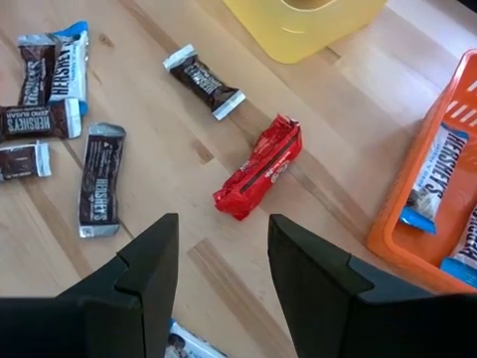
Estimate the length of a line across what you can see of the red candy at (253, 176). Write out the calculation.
True size ≈ 8.3 cm
Edge pixels: (224, 212), (298, 122)
Apparent size = sqrt((298 - 224)^2 + (212 - 122)^2) = 117 px
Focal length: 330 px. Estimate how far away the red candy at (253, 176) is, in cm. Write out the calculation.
Depth = focal length * true size / apparent size = 330 * 8.3 / 117 = 23.4 cm
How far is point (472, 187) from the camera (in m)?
0.234
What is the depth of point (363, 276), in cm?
6.6
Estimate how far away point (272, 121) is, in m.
0.240
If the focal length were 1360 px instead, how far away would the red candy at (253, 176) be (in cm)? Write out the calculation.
Depth = focal length * true size / apparent size = 1360 * 8.3 / 117 = 96.5 cm
